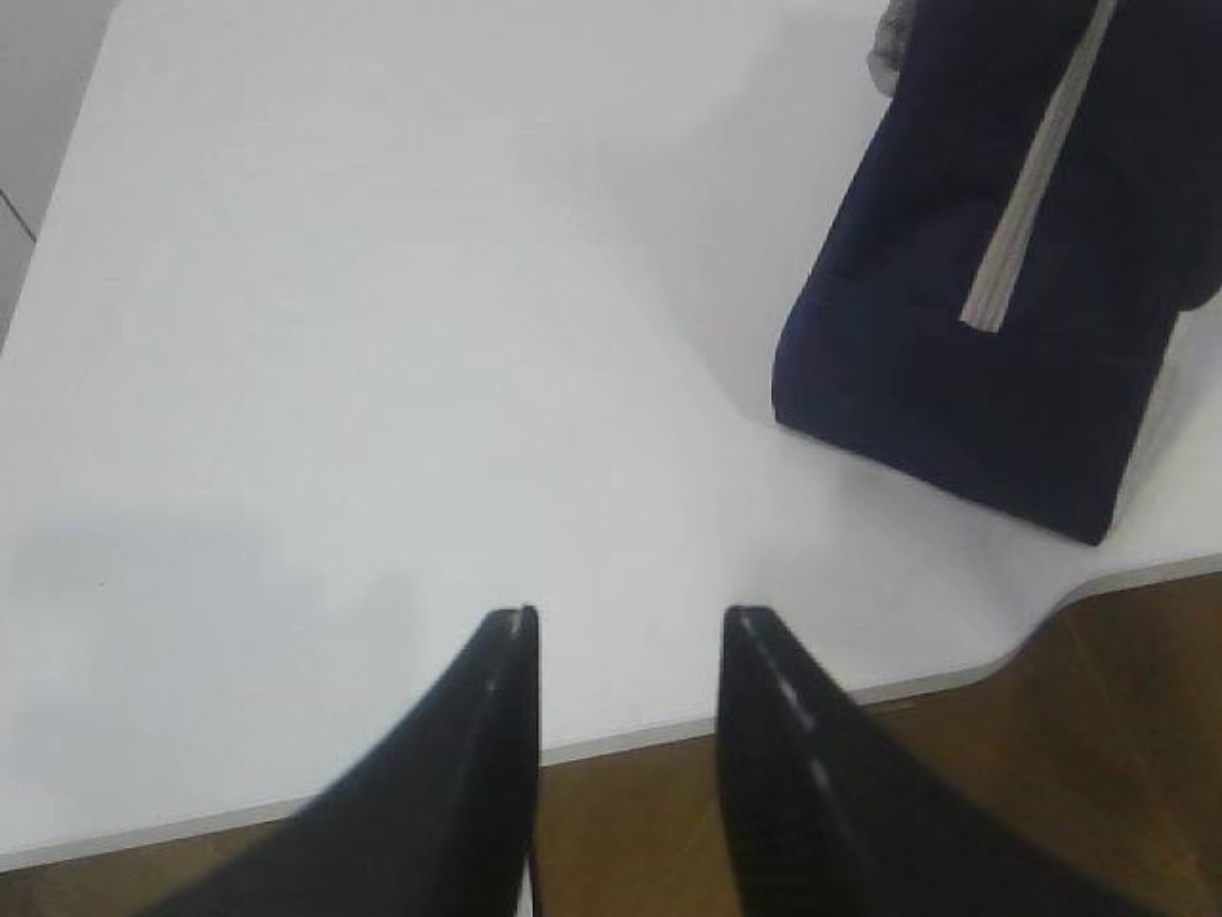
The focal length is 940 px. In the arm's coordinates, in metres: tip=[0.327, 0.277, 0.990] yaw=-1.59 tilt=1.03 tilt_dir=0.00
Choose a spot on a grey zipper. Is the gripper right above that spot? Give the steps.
Grey zipper: pixel (986, 306)
Where the gripper would land: below the image
Gap right in the image ≈ 0.116 m
Gap up in the image ≈ 0.171 m
Image right, in the arm's axes = (cos(yaw), sin(yaw)) = (cos(-1.59), sin(-1.59)) = (-0.019, -1.000)
Image up, in the arm's axes = (-sin(yaw), cos(yaw)) = (1.000, -0.019)
Move = gap right × image right + gap up × image up = 0.116 × (-0.019, -1.000) + 0.171 × (1.000, -0.019) = (0.169, -0.119) m
Target = tip + move = (0.327, 0.277) + (0.169, -0.119) = (0.496, 0.158) m
Distance to move = √(0.169² + (-0.119)²) = 0.207 m
Lined up (within 0.02 m)? 0.207 ≥ 0.02, so no
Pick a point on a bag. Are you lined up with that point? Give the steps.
Bag: pixel (961, 230)
Where the gripper would land: below the image
Gap right in the image ≈ 0.105 m
Gap up in the image ≈ 0.183 m
Image right, in the arm's axes = (cos(yaw), sin(yaw)) = (cos(-1.59), sin(-1.59)) = (-0.019, -1.000)
Image up, in the arm's axes = (-sin(yaw), cos(yaw)) = (1.000, -0.019)
Move = gap right × image right + gap up × image up = 0.105 × (-0.019, -1.000) + 0.183 × (1.000, -0.019) = (0.181, -0.108) m
Target = tip + move = (0.327, 0.277) + (0.181, -0.108) = (0.508, 0.169) m
Distance to move = √(0.181² + (-0.108)²) = 0.211 m
Lined up (within 0.02 m)? 0.211 ≥ 0.02, so no
